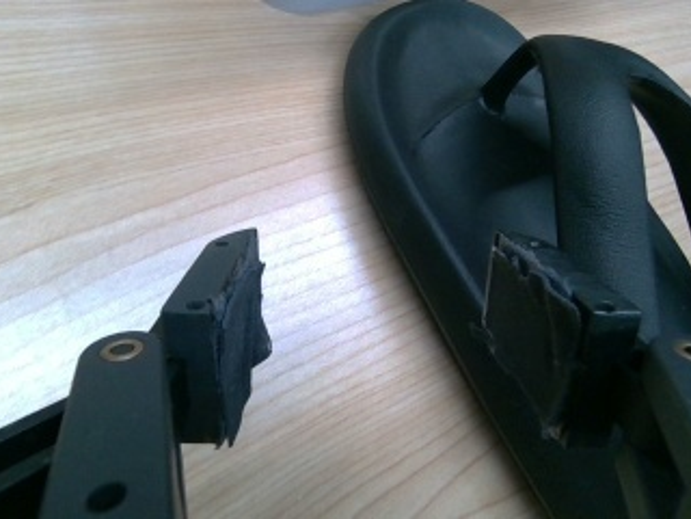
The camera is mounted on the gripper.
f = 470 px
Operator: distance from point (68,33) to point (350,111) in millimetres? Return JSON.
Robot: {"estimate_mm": 104}
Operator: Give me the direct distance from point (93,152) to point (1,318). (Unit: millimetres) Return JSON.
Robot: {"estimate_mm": 58}
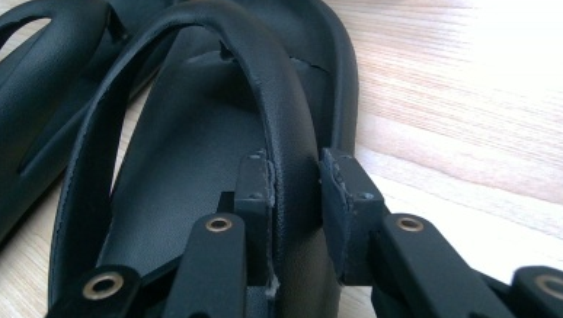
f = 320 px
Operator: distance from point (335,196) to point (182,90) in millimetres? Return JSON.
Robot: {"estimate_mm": 133}
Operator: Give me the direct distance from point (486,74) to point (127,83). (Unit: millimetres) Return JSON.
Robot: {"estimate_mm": 183}
